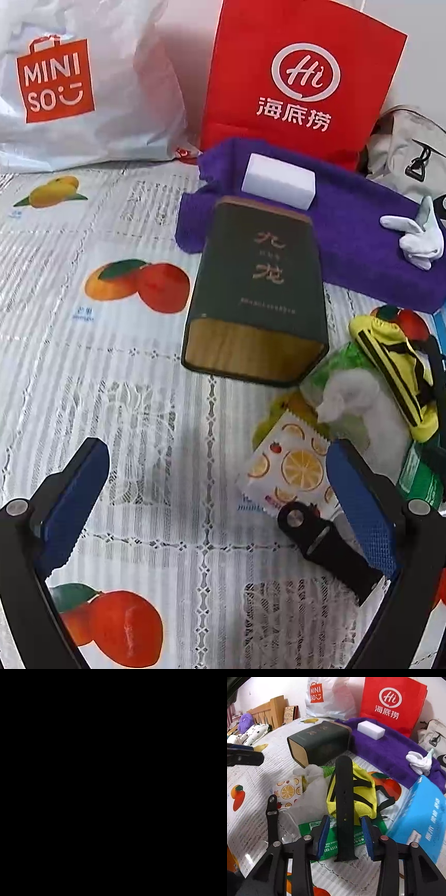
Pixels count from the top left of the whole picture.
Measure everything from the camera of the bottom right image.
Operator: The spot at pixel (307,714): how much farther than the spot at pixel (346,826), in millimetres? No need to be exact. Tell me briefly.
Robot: By about 326 mm.
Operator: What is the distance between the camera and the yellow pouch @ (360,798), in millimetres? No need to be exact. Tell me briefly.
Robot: 137 mm from the camera.
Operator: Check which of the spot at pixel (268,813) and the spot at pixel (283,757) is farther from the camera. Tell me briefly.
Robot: The spot at pixel (283,757) is farther.
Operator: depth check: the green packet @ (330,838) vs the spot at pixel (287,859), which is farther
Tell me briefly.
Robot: The green packet @ (330,838) is further.
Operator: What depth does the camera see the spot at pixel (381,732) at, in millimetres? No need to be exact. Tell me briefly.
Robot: Estimated at 275 mm.
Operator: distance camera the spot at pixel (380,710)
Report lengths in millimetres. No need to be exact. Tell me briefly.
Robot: 289 mm, roughly.
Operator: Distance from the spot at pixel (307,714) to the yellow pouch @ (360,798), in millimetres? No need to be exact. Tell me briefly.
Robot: Approximately 535 mm.
